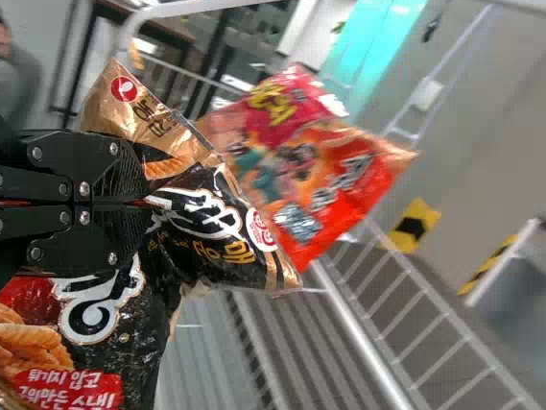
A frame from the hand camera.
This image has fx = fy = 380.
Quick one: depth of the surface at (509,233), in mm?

about 1829mm

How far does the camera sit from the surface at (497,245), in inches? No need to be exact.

about 73in

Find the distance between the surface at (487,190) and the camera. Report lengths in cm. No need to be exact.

about 156cm

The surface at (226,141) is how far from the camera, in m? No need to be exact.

about 0.53m

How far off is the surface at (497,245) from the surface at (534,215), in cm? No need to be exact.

about 22cm

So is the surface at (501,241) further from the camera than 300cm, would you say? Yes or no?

no

